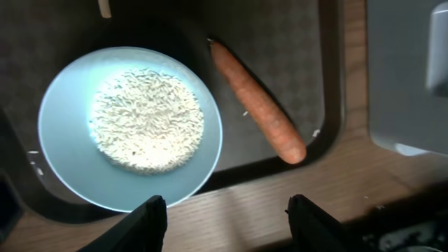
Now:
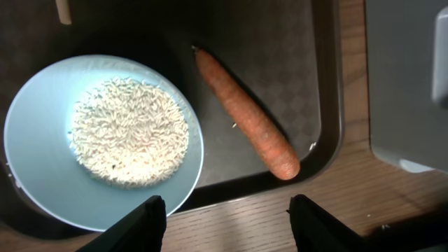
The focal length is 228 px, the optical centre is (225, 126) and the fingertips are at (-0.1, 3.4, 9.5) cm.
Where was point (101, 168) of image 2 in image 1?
[122, 155]
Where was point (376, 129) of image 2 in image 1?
[374, 117]
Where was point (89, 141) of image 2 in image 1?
[110, 129]
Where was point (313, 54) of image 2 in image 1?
[318, 45]
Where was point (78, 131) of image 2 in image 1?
[99, 120]
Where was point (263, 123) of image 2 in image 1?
[274, 111]
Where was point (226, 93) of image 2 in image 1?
[240, 83]
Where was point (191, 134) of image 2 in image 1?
[205, 122]
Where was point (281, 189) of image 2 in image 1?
[288, 173]
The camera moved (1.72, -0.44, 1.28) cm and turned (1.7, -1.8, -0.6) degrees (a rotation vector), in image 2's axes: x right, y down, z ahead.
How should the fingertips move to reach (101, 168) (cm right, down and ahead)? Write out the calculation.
In image 1: (122, 155)
Lens distortion: small
With the camera's turn undone = (122, 155) rotated by (-1.7, 1.8, 0.6) degrees = (130, 160)
Shift in x = 130 - 101 = 29 px
Pixels from centre = 130 - 225 = -95 px
Depth = (focal length * move right - pixels from centre * move ahead) / shift = (228 * 1.72 - (-95) * 1.28) / 29 = (392.16 - (-121.6)) / 29 = 513.76 / 29 = 17.7 cm
Right of the camera = (x - centre x) * depth / focal length = (101 - 225) * 17.7 / 228 = -9.6 cm
Down from the camera = (y - centre y) * depth / focal length = (168 - 126) * 17.7 / 228 = 3.3 cm
From the fingertips = (right, down, depth) - fingertips = (-9.6, 3.3, 17.7) - (-0.1, 3.4, 9.5) = (-9.5, -0.1, 8.2) cm
Between the fingers? no
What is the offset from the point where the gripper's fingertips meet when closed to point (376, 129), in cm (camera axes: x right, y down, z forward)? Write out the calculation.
In image 1: (374, 117)
Lens distortion: small
With the camera's turn undone = (374, 117) rotated by (-1.7, 1.8, 0.6) degrees = (384, 125)
Shift in x = 384 - 376 = 8 px, too small to triangulate
Depth by eye: about 21.4 cm
Right of the camera = (x - centre x) * depth / focal length = (376 - 225) * 21.4 / 228 = 14.2 cm
Down from the camera = (y - centre y) * depth / focal length = (129 - 126) * 21.4 / 228 = 0.3 cm
From the fingertips = (right, down, depth) - fingertips = (14.2, 0.3, 21.4) - (-0.1, 3.4, 9.5) = (14.3, -3.1, 11.9) cm
Between the fingers? no
